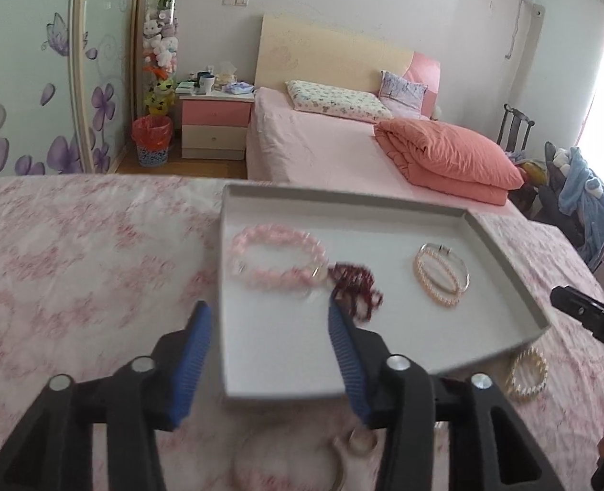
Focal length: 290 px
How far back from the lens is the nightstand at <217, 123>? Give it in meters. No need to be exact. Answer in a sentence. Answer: The estimated depth of the nightstand at <217, 123> from the camera is 1.7 m.
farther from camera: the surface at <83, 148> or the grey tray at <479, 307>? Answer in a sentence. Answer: For the surface at <83, 148> versus the grey tray at <479, 307>, the deeper object is the surface at <83, 148>.
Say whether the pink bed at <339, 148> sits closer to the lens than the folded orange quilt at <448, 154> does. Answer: no
